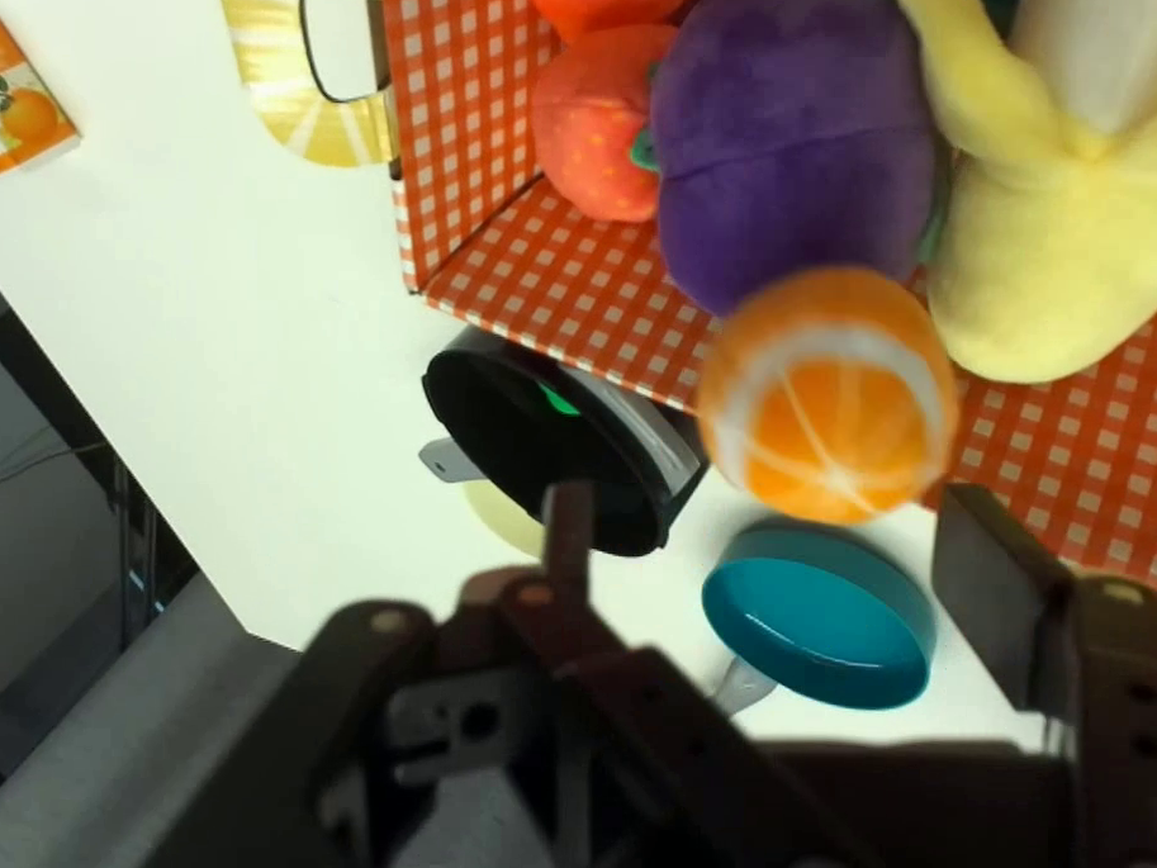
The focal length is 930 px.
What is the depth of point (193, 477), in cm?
77.4
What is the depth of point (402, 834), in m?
0.110
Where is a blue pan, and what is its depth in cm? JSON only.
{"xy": [821, 626], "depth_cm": 47.9}
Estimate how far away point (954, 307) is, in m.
0.221
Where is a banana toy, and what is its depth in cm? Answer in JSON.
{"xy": [1076, 248], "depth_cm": 19.0}
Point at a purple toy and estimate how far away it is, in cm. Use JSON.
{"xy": [796, 119], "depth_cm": 19.3}
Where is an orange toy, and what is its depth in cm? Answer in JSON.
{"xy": [829, 393], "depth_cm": 16.8}
